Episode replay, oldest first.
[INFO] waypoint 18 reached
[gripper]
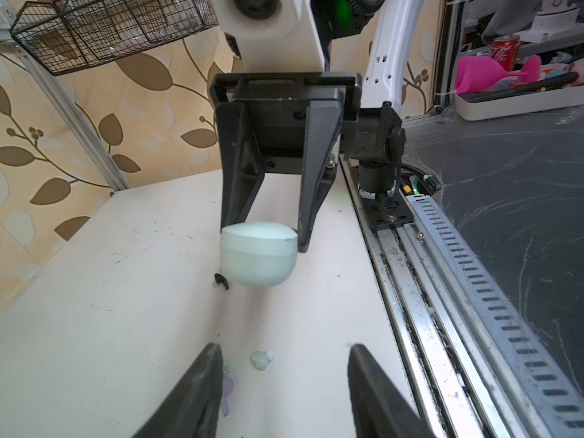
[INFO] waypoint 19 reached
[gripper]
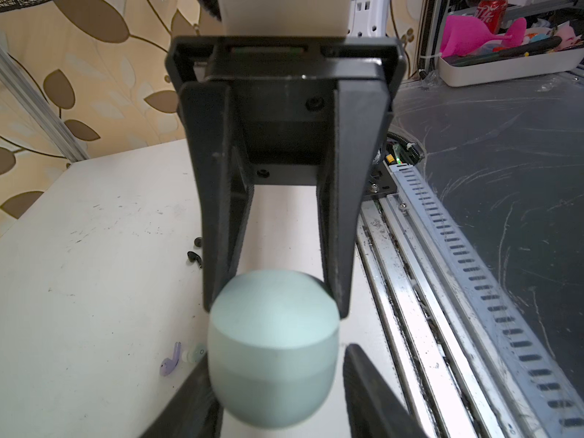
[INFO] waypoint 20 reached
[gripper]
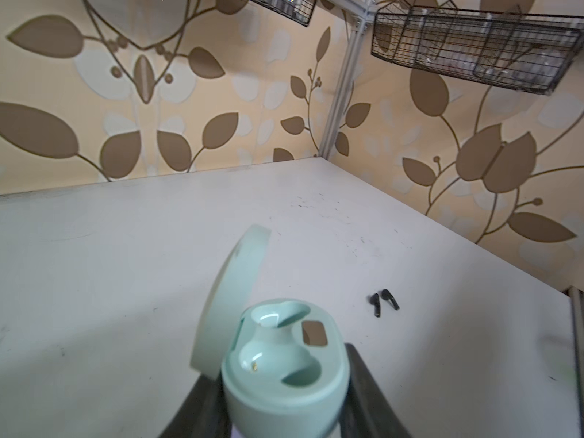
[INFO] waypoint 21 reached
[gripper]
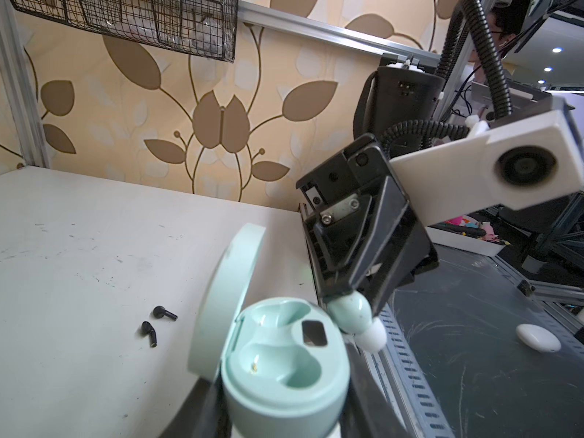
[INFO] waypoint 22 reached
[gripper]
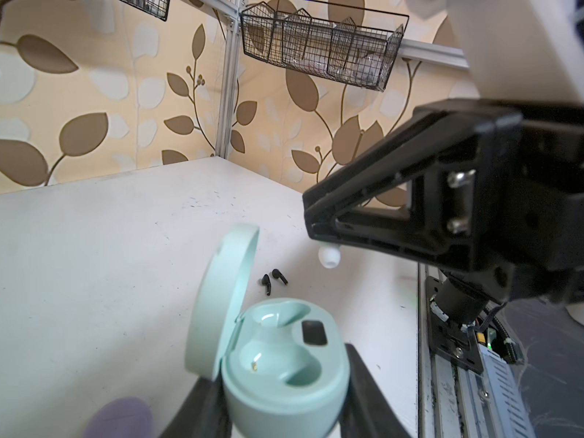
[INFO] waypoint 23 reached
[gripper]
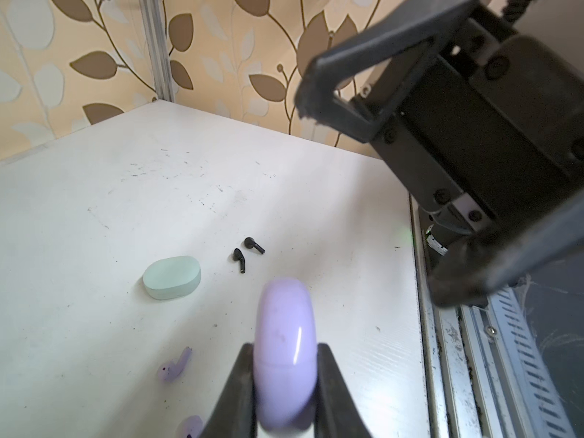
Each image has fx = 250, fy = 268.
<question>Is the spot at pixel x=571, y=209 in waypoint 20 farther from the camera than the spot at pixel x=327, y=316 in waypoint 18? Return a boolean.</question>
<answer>true</answer>
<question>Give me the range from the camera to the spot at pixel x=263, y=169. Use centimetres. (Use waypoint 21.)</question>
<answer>70.8 cm</answer>
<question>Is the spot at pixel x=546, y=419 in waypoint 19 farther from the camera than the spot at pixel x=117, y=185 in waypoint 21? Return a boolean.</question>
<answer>false</answer>
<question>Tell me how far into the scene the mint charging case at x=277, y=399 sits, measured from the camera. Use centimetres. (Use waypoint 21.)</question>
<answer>6.2 cm</answer>
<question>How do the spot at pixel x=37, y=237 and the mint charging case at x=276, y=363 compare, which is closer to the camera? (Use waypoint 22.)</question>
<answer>the mint charging case at x=276, y=363</answer>
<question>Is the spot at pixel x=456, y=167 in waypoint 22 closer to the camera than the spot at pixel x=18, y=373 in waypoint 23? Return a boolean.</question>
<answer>true</answer>
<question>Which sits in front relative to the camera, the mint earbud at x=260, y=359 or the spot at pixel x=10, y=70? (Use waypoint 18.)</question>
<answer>the mint earbud at x=260, y=359</answer>
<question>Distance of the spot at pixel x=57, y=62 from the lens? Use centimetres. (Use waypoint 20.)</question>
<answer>36.7 cm</answer>
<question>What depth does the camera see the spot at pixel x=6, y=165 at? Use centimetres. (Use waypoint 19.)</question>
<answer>55.7 cm</answer>
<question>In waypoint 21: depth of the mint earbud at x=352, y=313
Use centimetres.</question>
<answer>9.8 cm</answer>
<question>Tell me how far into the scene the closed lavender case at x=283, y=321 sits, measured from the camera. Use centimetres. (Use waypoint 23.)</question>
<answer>7.7 cm</answer>
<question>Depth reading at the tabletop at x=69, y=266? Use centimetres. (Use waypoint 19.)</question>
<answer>40.5 cm</answer>
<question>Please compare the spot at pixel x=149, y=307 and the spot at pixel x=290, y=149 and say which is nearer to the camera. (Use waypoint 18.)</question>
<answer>the spot at pixel x=290, y=149</answer>
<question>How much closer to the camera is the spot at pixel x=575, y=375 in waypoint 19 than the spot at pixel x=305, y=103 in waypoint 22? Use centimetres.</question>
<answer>54.5 cm</answer>
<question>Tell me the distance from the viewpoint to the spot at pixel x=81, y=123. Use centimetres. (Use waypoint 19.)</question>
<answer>68.5 cm</answer>
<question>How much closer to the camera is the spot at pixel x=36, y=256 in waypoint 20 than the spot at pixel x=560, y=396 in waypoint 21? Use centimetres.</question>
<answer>5.8 cm</answer>
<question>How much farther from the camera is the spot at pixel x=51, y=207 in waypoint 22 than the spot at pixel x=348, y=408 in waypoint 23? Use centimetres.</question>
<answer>35.0 cm</answer>
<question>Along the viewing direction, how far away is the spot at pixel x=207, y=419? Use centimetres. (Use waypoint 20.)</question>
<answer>6.5 cm</answer>
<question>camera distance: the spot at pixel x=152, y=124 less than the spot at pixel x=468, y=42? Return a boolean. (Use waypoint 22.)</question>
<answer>false</answer>
